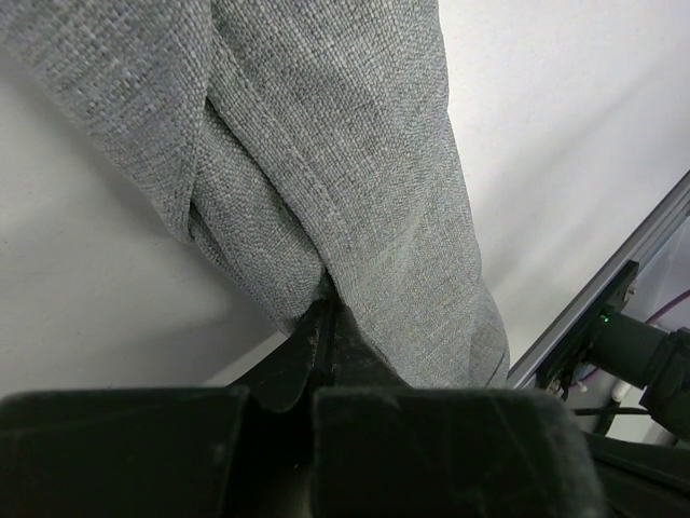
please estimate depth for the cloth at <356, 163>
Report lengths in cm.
10.5 cm.
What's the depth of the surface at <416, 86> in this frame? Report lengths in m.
0.109 m from the camera.
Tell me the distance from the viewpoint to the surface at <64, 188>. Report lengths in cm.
Roughly 9.0 cm from the viewpoint.
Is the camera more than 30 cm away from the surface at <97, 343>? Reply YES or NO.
NO
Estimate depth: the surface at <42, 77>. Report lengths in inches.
2.6 in.
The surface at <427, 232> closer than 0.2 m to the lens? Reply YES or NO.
YES
